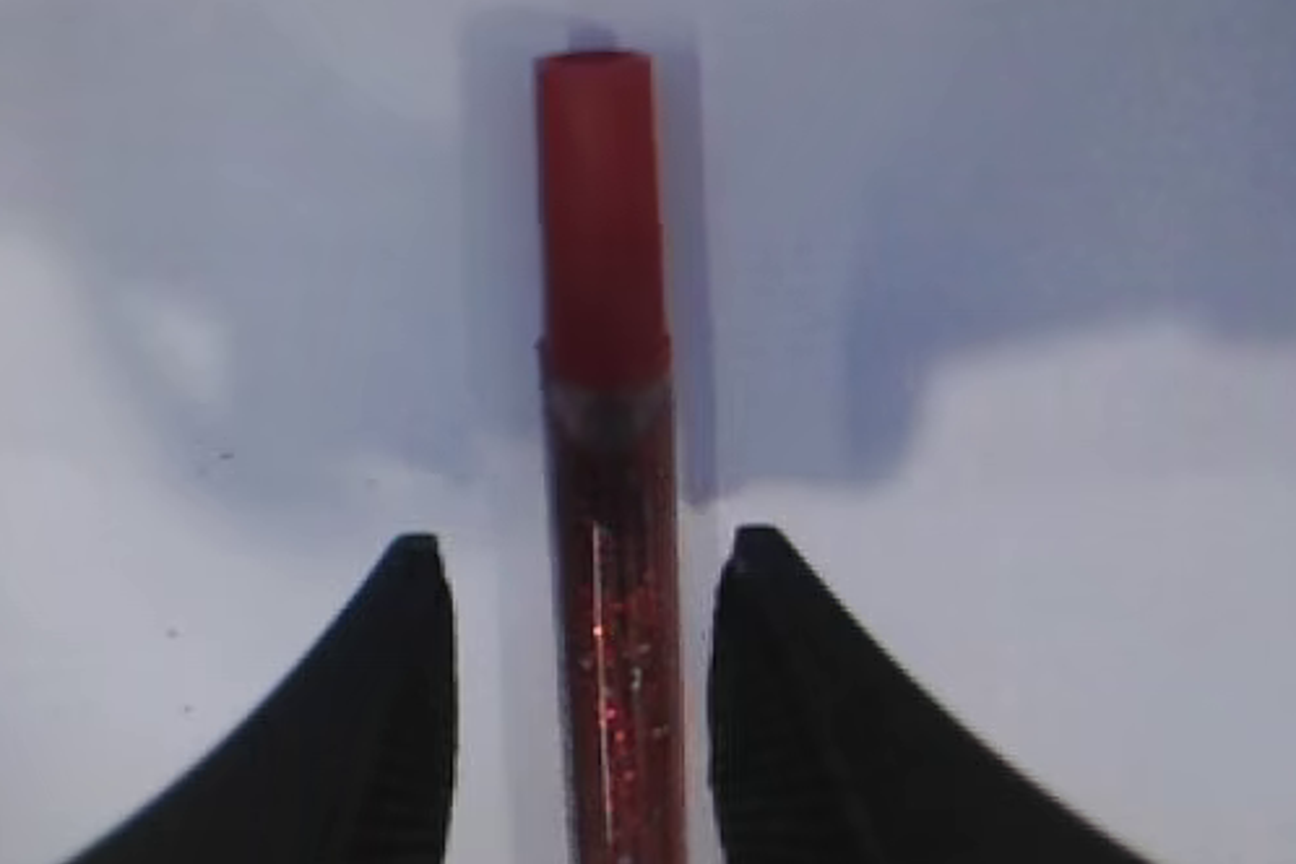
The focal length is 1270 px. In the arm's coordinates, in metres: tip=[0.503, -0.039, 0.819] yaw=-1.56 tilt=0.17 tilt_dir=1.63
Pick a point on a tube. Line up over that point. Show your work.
Tube: pixel (605, 245)
Where the gripper would land: (595, 480)
Error right in the image ≈ 0.000 m
Error up in the image ≈ 0.025 m
Image right, in the arm's axes = (cos(yaw), sin(yaw)) = (cos(-1.56), sin(-1.56)) = (0.011, -1.000)
Image up, in the arm's axes = (-sin(yaw), cos(yaw)) = (1.000, 0.011)
Move = error right × image right + error up × image up = 0.000 × (0.011, -1.000) + 0.025 × (1.000, 0.011) = (0.025, 0.000) m
New position = tip + move = (0.503, -0.039) + (0.025, 0.000) = (0.528, -0.039) m
Length of the move = √(0.025² + 0.000²) = 0.025 m
Already lined up (within 0.02 m)? 0.025 ≥ 0.02, so no
